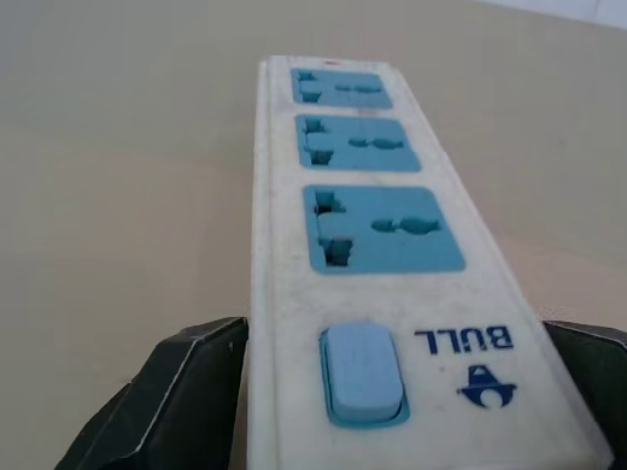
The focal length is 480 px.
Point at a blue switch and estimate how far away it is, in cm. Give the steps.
Position in the image: (361, 371)
Endpoints: (358, 322), (369, 426)
Size in pixels = √((369 − 358)² + (426 − 322)²) = 105 px
Actual size ≈ 1.8 cm
Depth = focal length × actual size ÷ size in pixels = 480 × 1.8 ÷ 105 = 8.2 cm
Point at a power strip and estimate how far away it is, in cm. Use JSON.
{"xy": [417, 407], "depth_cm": 7.4}
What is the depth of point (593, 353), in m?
0.079
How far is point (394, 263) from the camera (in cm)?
9.6
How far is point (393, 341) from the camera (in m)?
0.082
